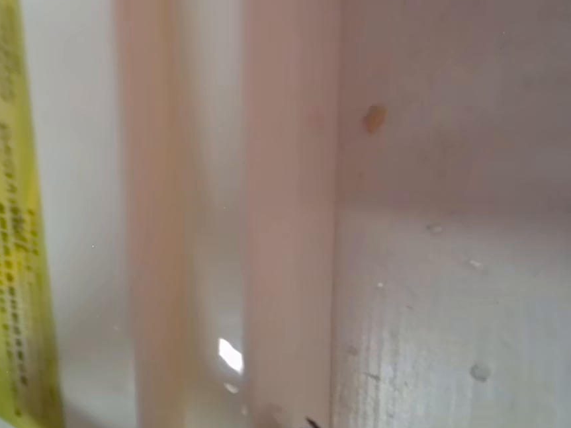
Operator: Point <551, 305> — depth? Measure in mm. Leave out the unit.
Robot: 155
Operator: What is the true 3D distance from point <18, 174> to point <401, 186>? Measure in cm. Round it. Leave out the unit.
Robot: 12
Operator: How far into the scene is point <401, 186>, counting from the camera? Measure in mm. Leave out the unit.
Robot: 157
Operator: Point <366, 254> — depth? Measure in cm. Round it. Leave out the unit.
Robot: 16
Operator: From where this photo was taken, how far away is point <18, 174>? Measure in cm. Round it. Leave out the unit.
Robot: 8
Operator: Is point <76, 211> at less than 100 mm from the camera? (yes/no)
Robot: Yes
